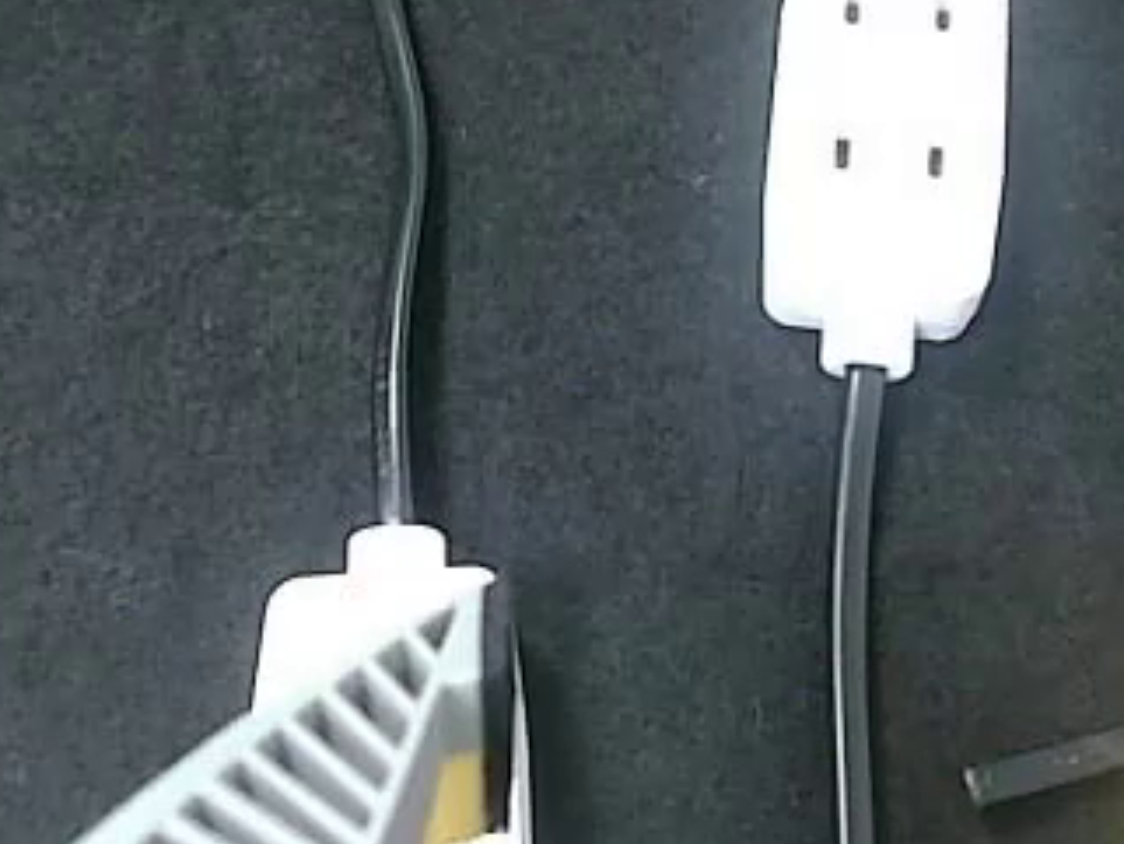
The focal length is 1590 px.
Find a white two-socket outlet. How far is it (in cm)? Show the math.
Position in the image: (887, 127)
Edge pixels: (767, 156), (1001, 175)
Apparent span = √((1001 - 767)² + (175 - 156)²) = 235 px
Real span ≈ 2.9 cm
Depth = focal length · real span / apparent span = 1590 · 2.9 / 235 = 19.6 cm
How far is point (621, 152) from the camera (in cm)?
22.0
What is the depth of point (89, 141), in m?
0.220
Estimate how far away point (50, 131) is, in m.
0.221
